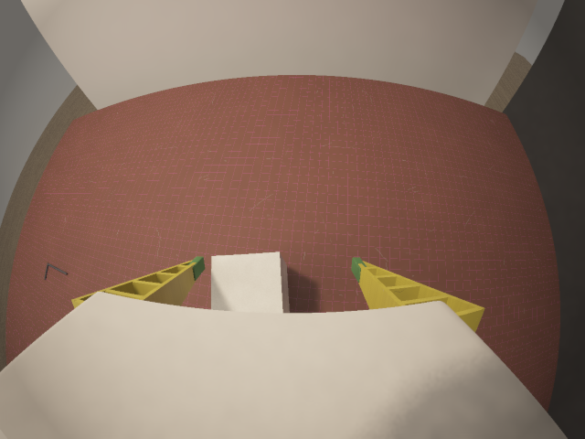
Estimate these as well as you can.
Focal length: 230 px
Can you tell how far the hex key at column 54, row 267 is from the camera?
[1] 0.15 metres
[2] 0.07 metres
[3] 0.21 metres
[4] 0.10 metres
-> 3
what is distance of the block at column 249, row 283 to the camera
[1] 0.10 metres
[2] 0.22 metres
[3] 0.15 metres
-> 3
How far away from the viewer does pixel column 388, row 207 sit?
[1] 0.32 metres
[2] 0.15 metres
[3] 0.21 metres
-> 3
